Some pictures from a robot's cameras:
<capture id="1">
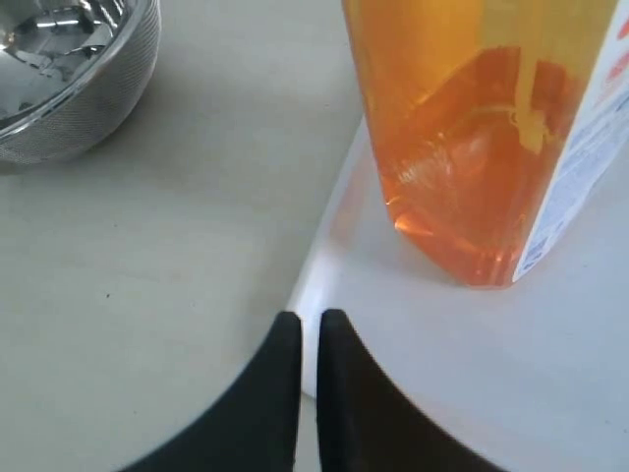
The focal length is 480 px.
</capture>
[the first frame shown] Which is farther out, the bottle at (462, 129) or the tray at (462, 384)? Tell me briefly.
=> The tray is the farther one.
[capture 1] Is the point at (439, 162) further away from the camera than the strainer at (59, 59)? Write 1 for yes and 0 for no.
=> 0
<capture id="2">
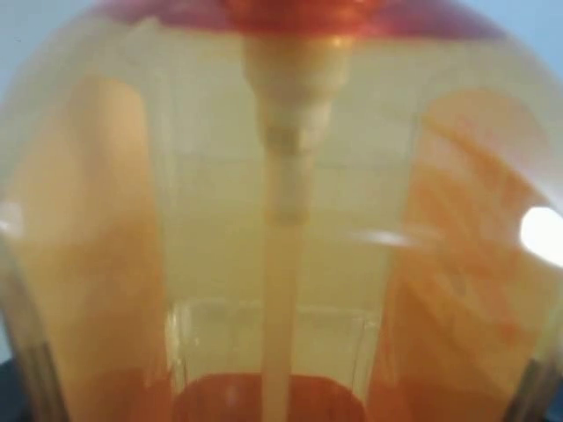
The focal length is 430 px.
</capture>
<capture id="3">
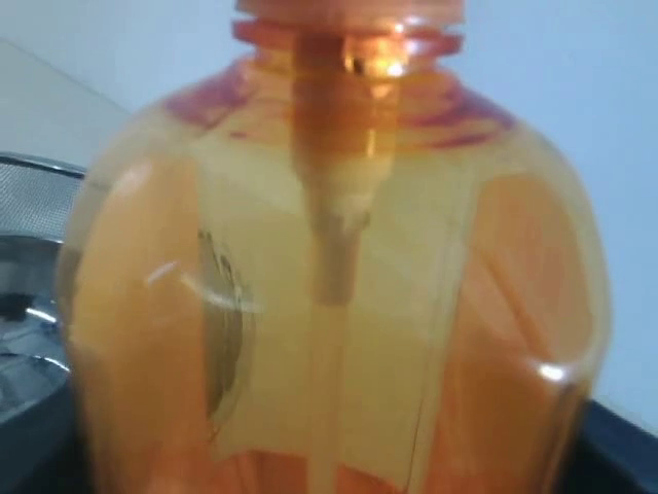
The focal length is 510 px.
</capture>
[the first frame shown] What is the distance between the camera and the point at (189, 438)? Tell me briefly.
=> 6.8 centimeters or so.
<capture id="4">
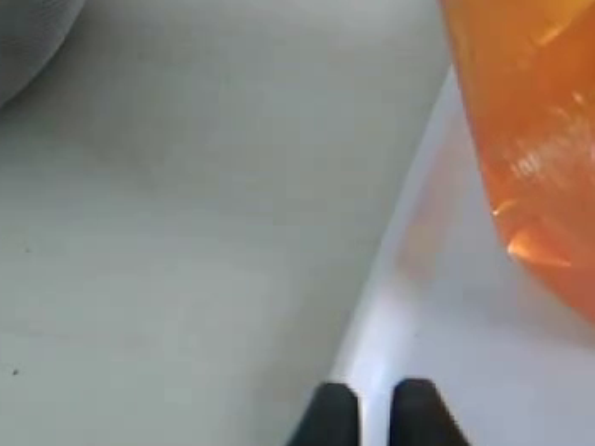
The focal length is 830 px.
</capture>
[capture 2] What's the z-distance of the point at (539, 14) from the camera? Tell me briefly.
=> The point at (539, 14) sits about 39.2 centimeters away.
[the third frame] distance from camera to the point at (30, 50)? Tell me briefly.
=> Estimated at 68.1 centimeters.
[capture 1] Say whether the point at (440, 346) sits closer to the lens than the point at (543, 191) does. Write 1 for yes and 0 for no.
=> 0
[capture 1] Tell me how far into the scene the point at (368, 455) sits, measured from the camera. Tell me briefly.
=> Estimated at 6.4 centimeters.
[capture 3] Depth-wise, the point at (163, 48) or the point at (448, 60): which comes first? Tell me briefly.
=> The point at (448, 60) is in front.
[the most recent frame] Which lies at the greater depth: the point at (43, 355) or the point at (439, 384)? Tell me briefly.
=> The point at (43, 355) sits farther back.
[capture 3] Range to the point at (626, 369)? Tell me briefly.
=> Estimated at 43.1 centimeters.
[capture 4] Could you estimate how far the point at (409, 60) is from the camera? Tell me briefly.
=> I'd say 32.0 centimeters.
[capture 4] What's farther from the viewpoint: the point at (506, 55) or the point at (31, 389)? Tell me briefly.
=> The point at (31, 389), it's more distant.
